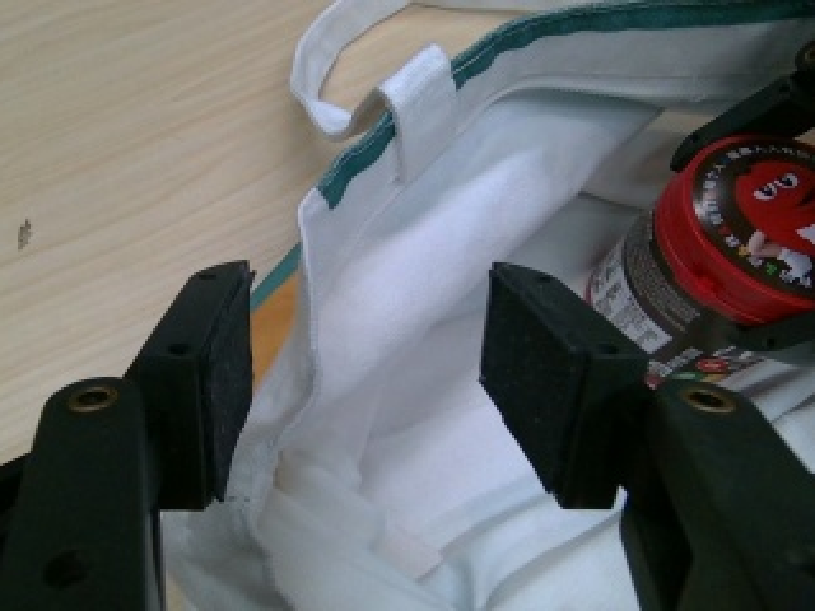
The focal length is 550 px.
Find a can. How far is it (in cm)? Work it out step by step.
Location: (747, 250)
Edge pixels: (684, 172), (779, 319)
Span in the image = √((779 - 684)² + (319 - 172)²) = 175 px
Physical span ≈ 5.2 cm
Depth = focal length · physical span / span in the image = 550 · 5.2 / 175 = 16.3 cm
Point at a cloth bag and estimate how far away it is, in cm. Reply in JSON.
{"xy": [388, 512], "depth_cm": 19.5}
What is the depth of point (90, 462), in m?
0.06
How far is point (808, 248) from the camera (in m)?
0.16
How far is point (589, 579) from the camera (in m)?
0.17
